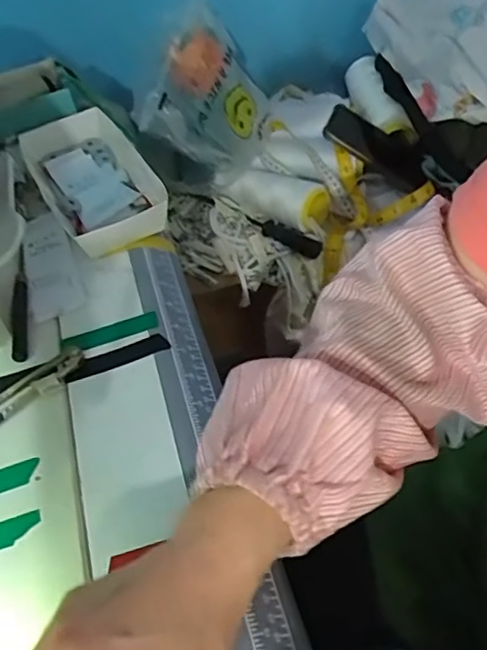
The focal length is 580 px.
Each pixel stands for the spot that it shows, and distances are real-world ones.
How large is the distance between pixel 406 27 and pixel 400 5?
0.050 meters

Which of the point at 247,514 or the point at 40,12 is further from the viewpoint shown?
the point at 40,12

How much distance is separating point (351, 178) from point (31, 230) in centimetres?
44.1

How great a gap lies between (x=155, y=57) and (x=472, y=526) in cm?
69.4

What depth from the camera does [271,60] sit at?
3.477 ft

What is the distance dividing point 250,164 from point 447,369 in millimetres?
507

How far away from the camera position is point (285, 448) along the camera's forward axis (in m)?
0.301

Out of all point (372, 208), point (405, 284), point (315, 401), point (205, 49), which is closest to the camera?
point (315, 401)

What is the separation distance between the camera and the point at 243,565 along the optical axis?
0.282 m

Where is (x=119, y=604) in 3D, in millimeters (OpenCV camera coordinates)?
(-56, 125, 263)

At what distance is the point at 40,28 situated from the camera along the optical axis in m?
0.724

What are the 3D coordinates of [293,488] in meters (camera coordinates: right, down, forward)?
(0.025, 0.082, 0.291)

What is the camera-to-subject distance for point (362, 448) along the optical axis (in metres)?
0.293

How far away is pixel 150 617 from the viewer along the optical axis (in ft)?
0.839

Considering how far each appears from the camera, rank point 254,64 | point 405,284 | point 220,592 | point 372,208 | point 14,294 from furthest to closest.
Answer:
1. point 254,64
2. point 372,208
3. point 14,294
4. point 405,284
5. point 220,592

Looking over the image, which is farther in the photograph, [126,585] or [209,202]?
[209,202]

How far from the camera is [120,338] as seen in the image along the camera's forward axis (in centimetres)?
44.4

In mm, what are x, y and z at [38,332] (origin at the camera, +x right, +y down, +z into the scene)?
(-162, 6, 457)

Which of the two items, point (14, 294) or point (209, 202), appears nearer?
point (14, 294)

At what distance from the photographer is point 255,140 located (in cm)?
77.0

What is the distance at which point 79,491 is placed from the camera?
0.375 meters

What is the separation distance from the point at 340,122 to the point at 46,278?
0.491m

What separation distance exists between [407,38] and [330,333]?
0.619m
